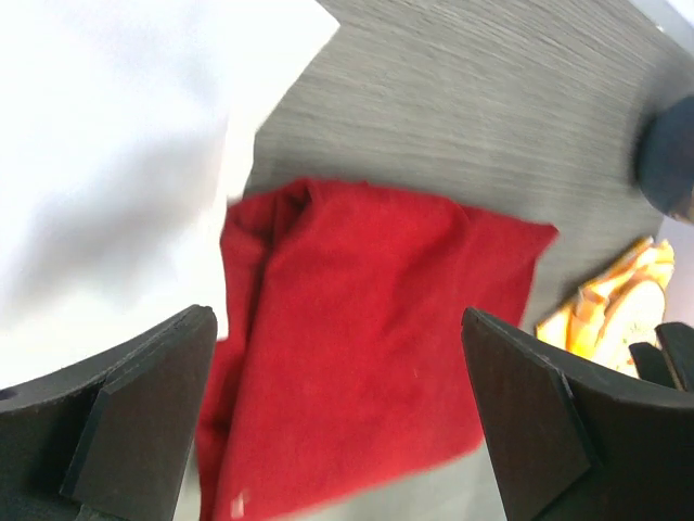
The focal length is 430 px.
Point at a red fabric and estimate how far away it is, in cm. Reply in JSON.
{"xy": [341, 393], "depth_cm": 25.7}
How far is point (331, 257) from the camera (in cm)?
23.9
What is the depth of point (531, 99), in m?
0.325
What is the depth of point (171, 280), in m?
0.187
